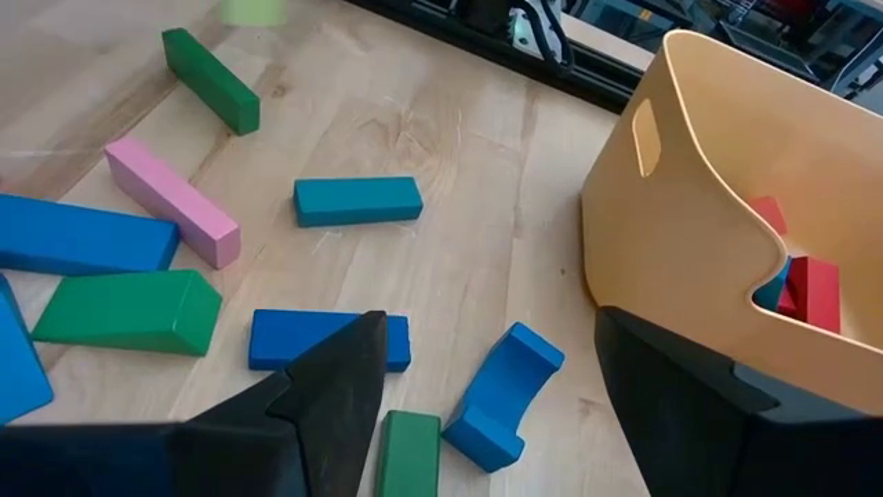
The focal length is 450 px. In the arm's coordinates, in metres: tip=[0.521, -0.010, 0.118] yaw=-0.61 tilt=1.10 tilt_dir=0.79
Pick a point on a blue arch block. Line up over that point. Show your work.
Blue arch block: at (526, 359)
Going straight down, the gripper lands at: (393, 449)
Gap right in the image ≈ 0.060 m
Gap up in the image ≈ 0.043 m
Image right, in the arm's axes = (cos(yaw), sin(yaw)) = (cos(-0.61), sin(-0.61)) = (0.820, -0.573)
Image up, in the arm's axes = (-sin(yaw), cos(yaw)) = (0.573, 0.820)
Move = gap right · image right + gap up · image up = 0.060 · (0.820, -0.573) + 0.043 · (0.573, 0.820) = (0.074, 0.001) m
New position = tip + move = (0.521, -0.010) + (0.074, 0.001) = (0.595, -0.009) m
Length of the move = √(0.074² + 0.001²) = 0.074 m
Lined up to begin with (within 0.02 m)? 0.074 ≥ 0.02, so no
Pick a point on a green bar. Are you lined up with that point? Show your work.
Green bar: at (215, 84)
Going straight down, the gripper lands at: (393, 449)
Gap right in the image ≈ -0.125 m
Gap up in the image ≈ 0.184 m
Image right, in the arm's axes = (cos(yaw), sin(yaw)) = (cos(-0.61), sin(-0.61)) = (0.820, -0.573)
Image up, in the arm's axes = (-sin(yaw), cos(yaw)) = (0.573, 0.820)
Move = gap right · image right + gap up · image up = -0.125 · (0.820, -0.573) + 0.184 · (0.573, 0.820) = (0.003, 0.223) m
New position = tip + move = (0.521, -0.010) + (0.003, 0.223) = (0.524, 0.213) m
Length of the move = √(0.003² + 0.223²) = 0.223 m
Lined up (within 0.02 m)? 0.223 ≥ 0.02, so no
